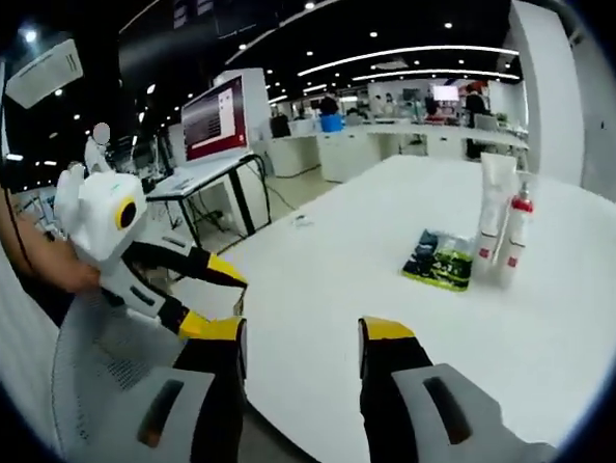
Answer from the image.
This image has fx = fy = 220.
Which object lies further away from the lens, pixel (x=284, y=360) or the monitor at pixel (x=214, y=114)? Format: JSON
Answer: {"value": "monitor at pixel (x=214, y=114)"}
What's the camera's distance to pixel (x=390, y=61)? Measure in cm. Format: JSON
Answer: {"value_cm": 417.6}
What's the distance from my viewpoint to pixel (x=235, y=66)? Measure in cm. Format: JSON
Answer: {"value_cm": 364.5}
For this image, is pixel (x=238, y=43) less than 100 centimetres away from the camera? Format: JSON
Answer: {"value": false}
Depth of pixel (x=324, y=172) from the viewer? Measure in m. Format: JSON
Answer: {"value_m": 3.197}
